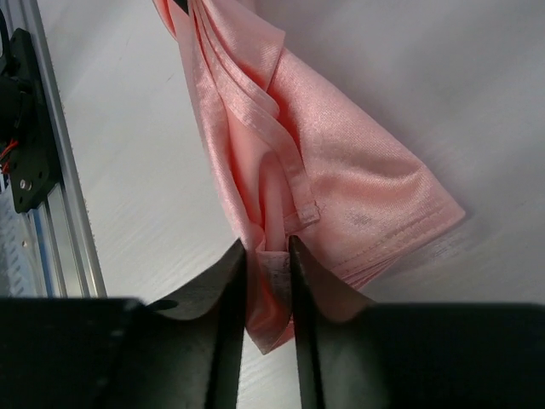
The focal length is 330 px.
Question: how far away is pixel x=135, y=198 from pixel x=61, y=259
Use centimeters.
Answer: approx 10.5 cm

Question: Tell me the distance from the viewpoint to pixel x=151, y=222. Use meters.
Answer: The camera is 0.216 m from pixel x=151, y=222.

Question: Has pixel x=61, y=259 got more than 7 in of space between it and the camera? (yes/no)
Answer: Yes

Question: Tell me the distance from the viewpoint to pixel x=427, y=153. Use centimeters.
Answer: Maybe 12.9 cm.

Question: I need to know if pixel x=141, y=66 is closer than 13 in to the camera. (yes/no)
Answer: Yes

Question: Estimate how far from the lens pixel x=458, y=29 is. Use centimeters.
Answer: Estimated at 12.8 cm.

